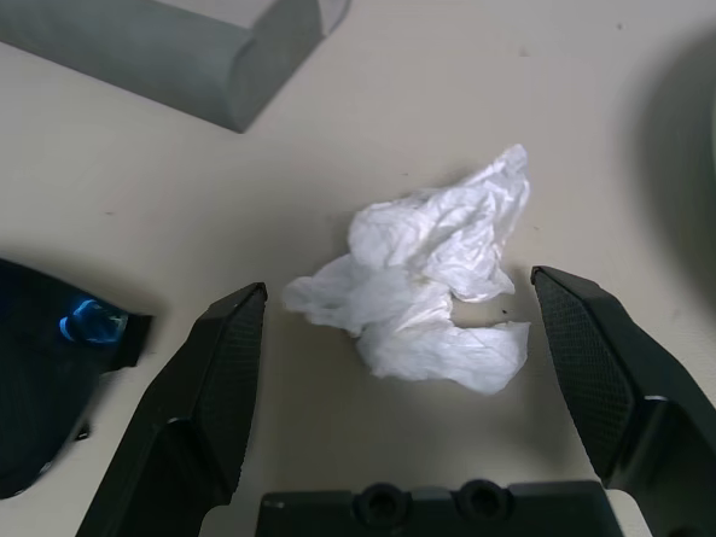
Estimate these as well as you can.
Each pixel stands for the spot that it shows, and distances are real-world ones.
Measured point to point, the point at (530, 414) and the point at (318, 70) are 12 centimetres apart.
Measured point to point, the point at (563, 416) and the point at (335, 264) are 6 centimetres apart.
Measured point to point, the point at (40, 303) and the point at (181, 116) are 7 centimetres apart.
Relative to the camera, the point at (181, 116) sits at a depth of 15 centimetres.
